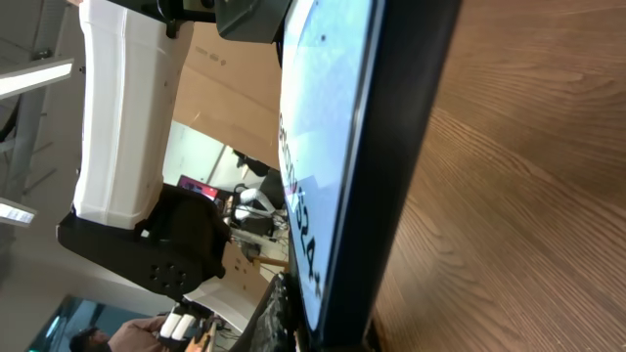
Depth estimate for the point at [141, 284], please.
A) 0.074 m
B) 0.037 m
C) 0.299 m
D) 0.149 m

C

Estimate the real-world distance between the point at [117, 303] and the point at [141, 284].
A) 16.419 m
B) 5.197 m
C) 9.237 m
D) 2.924 m

B

camera distance: the point at [117, 303] less than the point at [523, 314]?
A) No
B) Yes

A

How far are the point at [470, 139] and the point at [523, 314] from each other?
A) 0.291 m
B) 0.534 m

A

How far does the point at [470, 139] lie from the point of view of this shot?
A) 0.542 m
B) 2.213 m
C) 1.384 m
D) 0.866 m

A

Which has the lower depth value, the point at [61, 122] or the point at [459, 155]?
A) the point at [61, 122]
B) the point at [459, 155]

B

i need the depth for the point at [143, 17]
A) 0.197 m
B) 0.098 m

A

